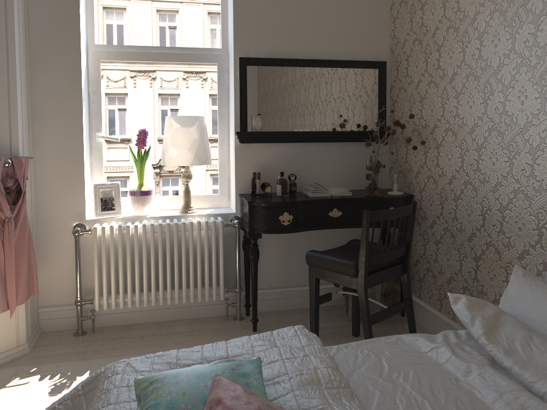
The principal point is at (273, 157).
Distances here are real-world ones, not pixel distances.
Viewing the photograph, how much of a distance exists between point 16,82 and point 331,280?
201 centimetres

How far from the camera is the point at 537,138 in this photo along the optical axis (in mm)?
2051

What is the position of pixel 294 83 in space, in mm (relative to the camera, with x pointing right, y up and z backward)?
(141, 510, -3221)

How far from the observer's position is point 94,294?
3.00m

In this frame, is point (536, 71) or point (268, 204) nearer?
point (536, 71)

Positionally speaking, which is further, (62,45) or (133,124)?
(133,124)

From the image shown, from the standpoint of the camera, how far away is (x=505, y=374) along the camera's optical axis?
1461 mm

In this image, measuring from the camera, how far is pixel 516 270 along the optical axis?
6.04 feet

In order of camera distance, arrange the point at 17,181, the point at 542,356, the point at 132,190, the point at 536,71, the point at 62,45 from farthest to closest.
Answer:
the point at 132,190
the point at 62,45
the point at 17,181
the point at 536,71
the point at 542,356

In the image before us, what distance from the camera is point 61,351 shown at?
8.79 feet

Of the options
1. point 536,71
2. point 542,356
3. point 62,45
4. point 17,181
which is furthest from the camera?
point 62,45

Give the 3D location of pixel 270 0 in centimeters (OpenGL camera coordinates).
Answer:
(-2, 105, -316)

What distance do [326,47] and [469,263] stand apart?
167 centimetres

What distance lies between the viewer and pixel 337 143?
332 cm

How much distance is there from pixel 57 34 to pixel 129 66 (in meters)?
0.49

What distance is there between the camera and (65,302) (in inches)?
117

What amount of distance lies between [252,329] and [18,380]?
1291 mm

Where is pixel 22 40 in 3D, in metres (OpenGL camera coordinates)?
(-1.44, 0.67, -2.70)

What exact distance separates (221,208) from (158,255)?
1.82ft

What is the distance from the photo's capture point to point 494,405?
1281 mm

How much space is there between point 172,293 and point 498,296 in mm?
1884

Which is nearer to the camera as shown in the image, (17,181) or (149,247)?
(17,181)

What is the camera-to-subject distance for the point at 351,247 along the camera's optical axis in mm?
2708
